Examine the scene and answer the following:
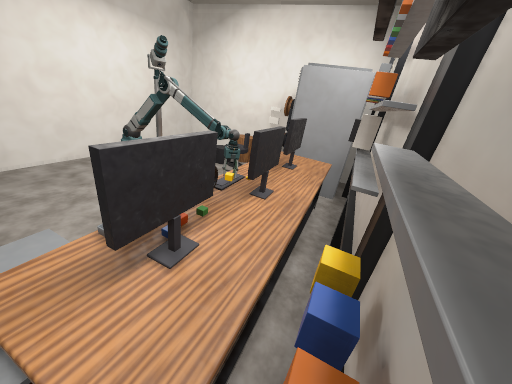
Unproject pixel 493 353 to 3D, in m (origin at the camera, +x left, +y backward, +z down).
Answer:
(-0.087, -0.077, 0.059)

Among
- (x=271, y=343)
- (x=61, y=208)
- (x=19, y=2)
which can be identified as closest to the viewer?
(x=271, y=343)

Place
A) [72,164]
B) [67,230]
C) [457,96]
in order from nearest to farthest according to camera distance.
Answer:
[457,96] → [67,230] → [72,164]

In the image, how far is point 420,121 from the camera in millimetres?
594

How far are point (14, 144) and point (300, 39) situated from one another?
536.6 cm

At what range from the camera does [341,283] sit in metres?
0.608

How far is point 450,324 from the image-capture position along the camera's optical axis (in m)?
0.086

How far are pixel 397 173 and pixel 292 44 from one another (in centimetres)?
532.7

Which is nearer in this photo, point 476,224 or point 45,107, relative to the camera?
point 476,224

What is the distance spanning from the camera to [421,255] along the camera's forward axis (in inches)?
4.98

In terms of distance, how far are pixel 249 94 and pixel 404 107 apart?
16.848 feet

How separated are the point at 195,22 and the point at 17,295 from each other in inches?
256.16

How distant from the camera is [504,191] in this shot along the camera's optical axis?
0.287 metres

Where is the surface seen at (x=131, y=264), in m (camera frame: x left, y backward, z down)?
(0.590, -0.998, 0.343)

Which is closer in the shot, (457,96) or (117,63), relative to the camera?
(457,96)

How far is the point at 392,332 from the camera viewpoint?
0.461m

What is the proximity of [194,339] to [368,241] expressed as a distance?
0.704 metres

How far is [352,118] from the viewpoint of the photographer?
11.338ft

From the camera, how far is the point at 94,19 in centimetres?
355.4

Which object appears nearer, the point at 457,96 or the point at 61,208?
the point at 457,96

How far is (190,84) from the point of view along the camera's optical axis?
588.1 cm

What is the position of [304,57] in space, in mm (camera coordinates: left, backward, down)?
(-1044, -4536, -2894)

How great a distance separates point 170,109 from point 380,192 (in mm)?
5738
